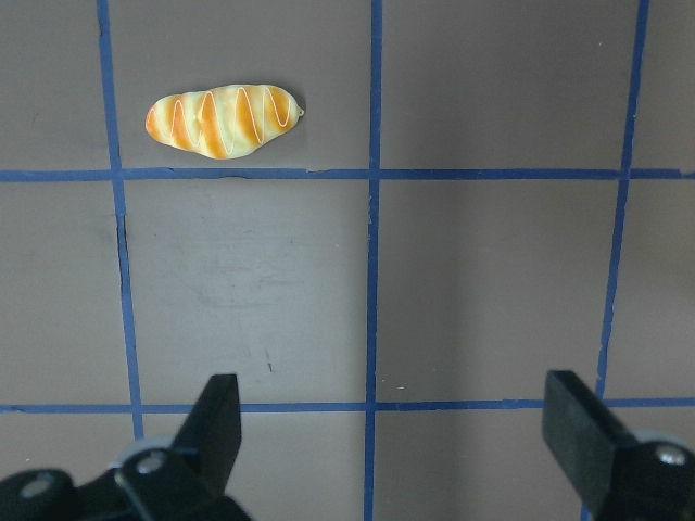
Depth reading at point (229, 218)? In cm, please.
about 47.6cm
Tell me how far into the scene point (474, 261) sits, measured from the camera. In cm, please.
about 49.1cm
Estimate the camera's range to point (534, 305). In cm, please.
about 50.2cm
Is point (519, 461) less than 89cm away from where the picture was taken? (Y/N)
Y
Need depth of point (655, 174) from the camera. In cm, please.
about 47.7cm
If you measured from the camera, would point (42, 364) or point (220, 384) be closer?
point (220, 384)
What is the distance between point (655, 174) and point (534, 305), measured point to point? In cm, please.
about 16.6cm
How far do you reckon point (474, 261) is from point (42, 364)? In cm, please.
about 43.6cm
